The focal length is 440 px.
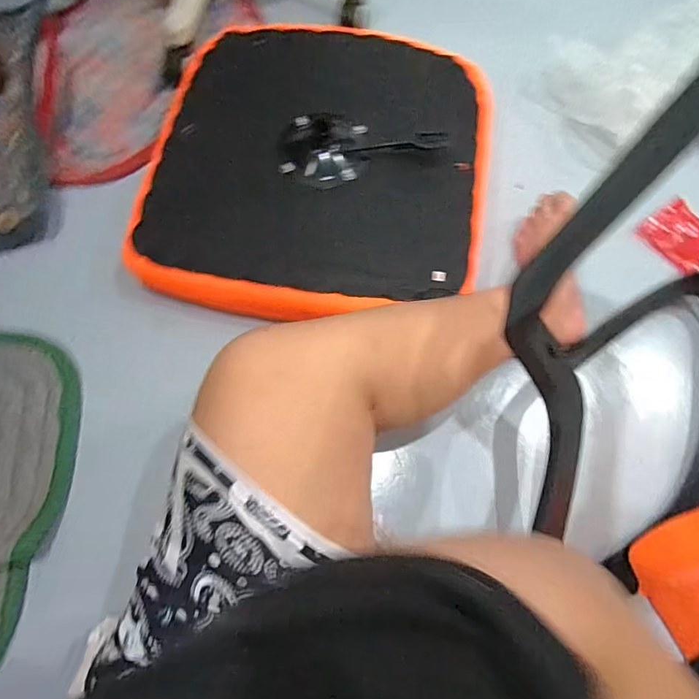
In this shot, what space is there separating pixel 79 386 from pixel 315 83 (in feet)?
1.767

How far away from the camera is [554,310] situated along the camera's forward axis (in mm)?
547

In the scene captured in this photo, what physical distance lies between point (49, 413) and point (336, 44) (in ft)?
2.171

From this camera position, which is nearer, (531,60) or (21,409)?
(21,409)

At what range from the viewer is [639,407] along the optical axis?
53.8 cm

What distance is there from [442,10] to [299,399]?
2.688ft

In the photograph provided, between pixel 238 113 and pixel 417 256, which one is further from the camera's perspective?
pixel 238 113

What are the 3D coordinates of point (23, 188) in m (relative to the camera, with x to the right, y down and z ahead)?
(-0.467, -0.231, 0.646)

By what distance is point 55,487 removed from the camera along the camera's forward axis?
1.744ft

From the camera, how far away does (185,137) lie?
24.24 inches

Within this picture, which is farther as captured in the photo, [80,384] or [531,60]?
[531,60]

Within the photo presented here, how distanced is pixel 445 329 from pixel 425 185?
9.13 inches

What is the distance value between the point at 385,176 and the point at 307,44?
0.265m

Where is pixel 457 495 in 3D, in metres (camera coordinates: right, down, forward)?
(0.130, 0.175, 0.517)

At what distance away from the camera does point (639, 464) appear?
51.8 cm

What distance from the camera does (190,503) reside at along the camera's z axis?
326 millimetres

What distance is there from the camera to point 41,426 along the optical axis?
555mm

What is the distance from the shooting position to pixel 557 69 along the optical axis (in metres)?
0.690

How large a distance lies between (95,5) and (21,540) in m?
0.820

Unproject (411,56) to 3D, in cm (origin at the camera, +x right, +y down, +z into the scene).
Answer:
(9.5, -44.4, 66.2)

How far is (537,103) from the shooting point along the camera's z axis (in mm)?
709

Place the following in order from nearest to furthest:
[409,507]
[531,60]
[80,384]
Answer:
1. [409,507]
2. [80,384]
3. [531,60]

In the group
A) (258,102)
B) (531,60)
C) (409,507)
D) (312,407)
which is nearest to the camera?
(312,407)
